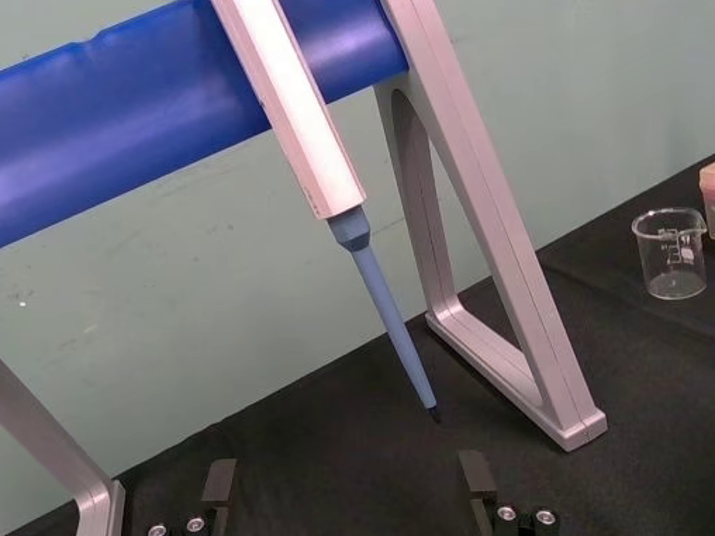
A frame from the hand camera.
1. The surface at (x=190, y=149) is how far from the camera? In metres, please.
0.252
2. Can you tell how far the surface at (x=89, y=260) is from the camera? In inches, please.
23.7
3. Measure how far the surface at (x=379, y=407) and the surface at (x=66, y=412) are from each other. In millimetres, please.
462
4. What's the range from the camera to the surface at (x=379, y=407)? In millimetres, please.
361
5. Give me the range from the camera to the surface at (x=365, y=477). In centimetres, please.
31.0
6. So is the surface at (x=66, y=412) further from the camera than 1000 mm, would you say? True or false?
false
